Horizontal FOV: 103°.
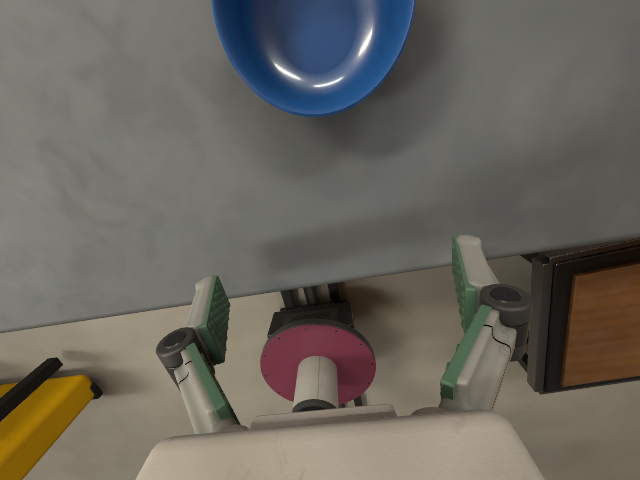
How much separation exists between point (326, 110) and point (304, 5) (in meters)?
0.053

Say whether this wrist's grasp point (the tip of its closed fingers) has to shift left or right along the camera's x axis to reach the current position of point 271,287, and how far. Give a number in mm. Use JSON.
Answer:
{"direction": "left", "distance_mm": 45}

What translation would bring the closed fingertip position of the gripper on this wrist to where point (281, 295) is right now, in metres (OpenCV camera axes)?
(-0.190, 0.243, 1.061)

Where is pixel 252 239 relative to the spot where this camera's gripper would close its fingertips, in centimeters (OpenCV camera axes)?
(-5.5, -2.0, 2.3)

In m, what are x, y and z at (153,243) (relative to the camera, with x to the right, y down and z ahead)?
(-0.120, 0.003, 0.184)

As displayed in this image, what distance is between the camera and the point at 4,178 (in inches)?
6.62

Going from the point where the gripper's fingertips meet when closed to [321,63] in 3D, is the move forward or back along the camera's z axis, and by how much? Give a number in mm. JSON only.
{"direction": "back", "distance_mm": 27}

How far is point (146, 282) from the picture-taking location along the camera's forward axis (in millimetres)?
199

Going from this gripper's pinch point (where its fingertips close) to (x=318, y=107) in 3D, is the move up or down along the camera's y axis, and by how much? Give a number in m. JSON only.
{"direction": "up", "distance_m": 0.082}

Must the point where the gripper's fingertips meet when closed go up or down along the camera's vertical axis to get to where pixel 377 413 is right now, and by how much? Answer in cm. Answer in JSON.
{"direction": "down", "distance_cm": 1.9}

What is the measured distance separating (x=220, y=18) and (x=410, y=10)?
0.247 feet

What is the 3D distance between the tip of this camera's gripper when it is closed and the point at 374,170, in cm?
6.8

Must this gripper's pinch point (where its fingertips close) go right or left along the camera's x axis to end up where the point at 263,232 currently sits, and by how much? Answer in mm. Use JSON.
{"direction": "left", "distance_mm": 47}

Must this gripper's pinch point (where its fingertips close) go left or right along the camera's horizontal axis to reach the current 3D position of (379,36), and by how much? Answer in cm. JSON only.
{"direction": "right", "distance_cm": 2.0}

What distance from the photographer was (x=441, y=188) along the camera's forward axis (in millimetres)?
161

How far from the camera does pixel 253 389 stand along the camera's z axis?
4.934 feet

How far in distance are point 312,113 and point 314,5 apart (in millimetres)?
54

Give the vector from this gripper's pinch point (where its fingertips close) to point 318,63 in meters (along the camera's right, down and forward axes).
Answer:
(-0.008, -0.110, -0.027)

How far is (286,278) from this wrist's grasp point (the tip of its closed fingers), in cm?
4.9

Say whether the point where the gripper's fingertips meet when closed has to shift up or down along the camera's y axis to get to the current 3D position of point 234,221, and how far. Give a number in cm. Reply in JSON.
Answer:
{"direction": "up", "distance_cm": 3.3}
